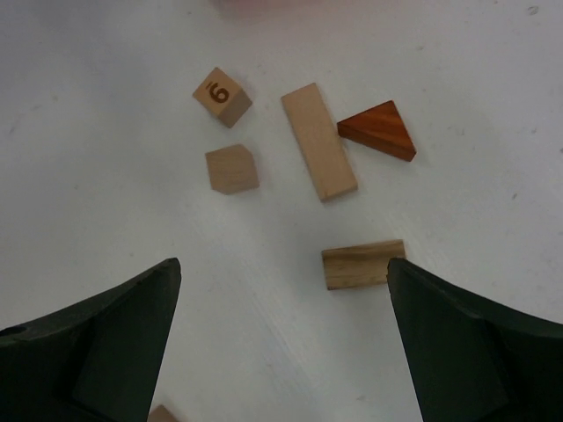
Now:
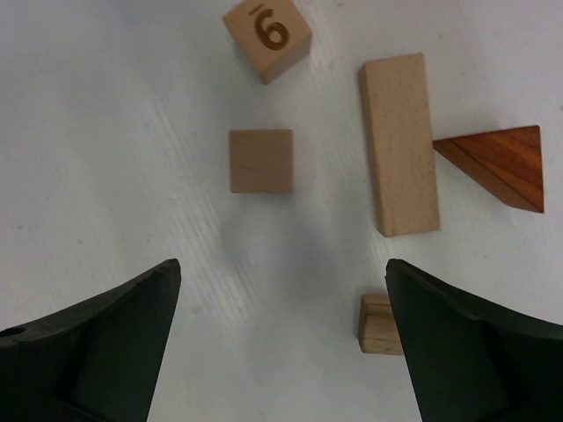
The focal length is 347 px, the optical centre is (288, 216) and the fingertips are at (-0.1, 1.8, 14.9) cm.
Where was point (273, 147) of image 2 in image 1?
[234, 156]
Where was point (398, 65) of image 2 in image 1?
[301, 93]
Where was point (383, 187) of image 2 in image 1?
[311, 167]
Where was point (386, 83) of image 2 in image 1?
[297, 104]
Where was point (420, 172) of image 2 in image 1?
[333, 152]
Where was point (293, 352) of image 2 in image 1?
[283, 306]
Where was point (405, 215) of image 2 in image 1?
[331, 182]
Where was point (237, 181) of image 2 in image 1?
[214, 182]
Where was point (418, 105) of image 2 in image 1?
[320, 111]
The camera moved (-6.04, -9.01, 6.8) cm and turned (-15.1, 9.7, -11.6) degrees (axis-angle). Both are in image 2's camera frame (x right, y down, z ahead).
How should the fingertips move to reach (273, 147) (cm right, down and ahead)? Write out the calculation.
In image 1: (234, 156)
Lens distortion: small
Corrected for the turn = (234, 156) rotated by (15.1, -9.7, 11.6) degrees = (189, 33)
Shift in y = 33 - 147 = -114 px
Pixels from centre = 33 - 216 = -183 px
Depth = (focal length * move down - pixels from centre * move ahead) / shift = (347 * (-9.01) - (-183) * 6.8) / (-114) = (-3126.47 - (-1244.4)) / (-114) = -1882.07 / (-114) = 16.5 cm
Right of the camera = (x - centre x) * depth / focal length = (273 - 288) * 16.5 / 347 = -0.7 cm
Down from the camera = (y - centre y) * depth / focal length = (147 - 216) * 16.5 / 347 = -3.3 cm
From the fingertips = (right, down, depth) - fingertips = (-0.7, -3.3, 16.5) - (-0.1, 1.8, 14.9) = (-0.6, -5.1, 1.6) cm
Between the fingers? no
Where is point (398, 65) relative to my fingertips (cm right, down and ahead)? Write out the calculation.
In image 1: (301, 93)
Lens distortion: small
Corrected for the turn = (301, 93) rotated by (15.1, -9.7, 11.6) degrees = (278, -24)
Shift in x = 278 - 398 = -120 px
Pixels from centre = 278 - 288 = -10 px
Depth = (focal length * move right - pixels from centre * move ahead) / shift = (347 * (-6.04) - (-10) * 6.8) / (-120) = (-2095.88 - (-68)) / (-120) = -2027.88 / (-120) = 16.9 cm
Right of the camera = (x - centre x) * depth / focal length = (398 - 288) * 16.9 / 347 = 5.4 cm
Down from the camera = (y - centre y) * depth / focal length = (65 - 216) * 16.9 / 347 = -7.4 cm
From the fingertips = (right, down, depth) - fingertips = (5.4, -7.4, 16.9) - (-0.1, 1.8, 14.9) = (5.5, -9.2, 2.0) cm
Between the fingers? no
